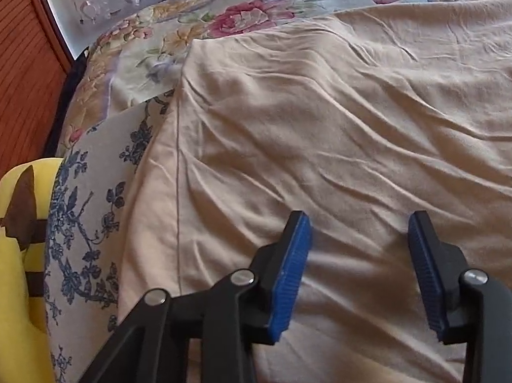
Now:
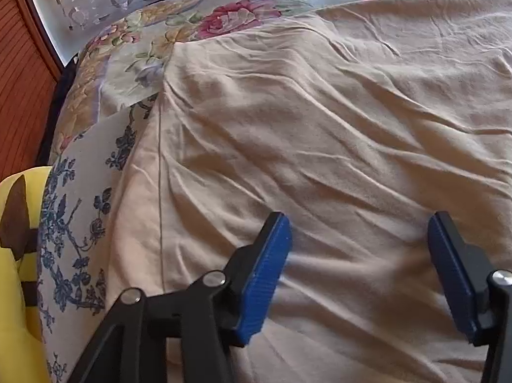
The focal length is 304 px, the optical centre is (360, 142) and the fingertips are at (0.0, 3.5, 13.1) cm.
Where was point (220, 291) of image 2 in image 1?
[247, 290]
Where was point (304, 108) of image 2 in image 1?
[325, 108]
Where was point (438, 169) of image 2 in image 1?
[453, 174]
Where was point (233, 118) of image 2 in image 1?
[253, 116]
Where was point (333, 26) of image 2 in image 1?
[352, 29]
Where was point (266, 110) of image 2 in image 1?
[287, 110]
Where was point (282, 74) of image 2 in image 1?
[303, 75]
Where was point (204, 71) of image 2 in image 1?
[223, 69]
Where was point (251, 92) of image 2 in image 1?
[272, 92]
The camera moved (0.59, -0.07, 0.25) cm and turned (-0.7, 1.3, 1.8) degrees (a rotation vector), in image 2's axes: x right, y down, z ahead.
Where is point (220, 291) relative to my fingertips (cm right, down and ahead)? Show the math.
Same point in image 1: (247, 290)
Lens distortion: too large to triangulate
Estimated depth ≈ 6.8 cm
Right of the camera ≈ -3.8 cm
Down from the camera ≈ 4.0 cm
From the fingertips = (right, down, depth) - fingertips = (-3.8, 4.0, 6.8) - (0.0, 3.5, 13.1) = (-3.8, 0.5, -6.3) cm
Between the fingers? no
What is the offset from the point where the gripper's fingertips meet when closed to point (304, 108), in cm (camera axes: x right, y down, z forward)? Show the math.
Same point in image 1: (325, 108)
Lens distortion: small
Without the rotation = (325, 108) rotated by (0.7, -1.3, -1.8) degrees = (317, 105)
Shift in x = 317 - 304 = 13 px
Pixels from centre = 317 - 360 = -43 px
Depth = (focal length × move right - pixels from centre × move ahead) / shift = (304 × 0.59 - (-43) × 0.25) / 13 = (179.36 - (-10.75)) / 13 = 190.11 / 13 = 14.6 cm
Right of the camera = (x - centre x) × depth / focal length = (304 - 360) × 14.6 / 304 = -2.7 cm
Down from the camera = (y - centre y) × depth / focal length = (108 - 142) × 14.6 / 304 = -1.6 cm
From the fingertips = (right, down, depth) - fingertips = (-2.7, -1.6, 14.6) - (0.0, 3.5, 13.1) = (-2.7, -5.1, 1.5) cm
Between the fingers? no
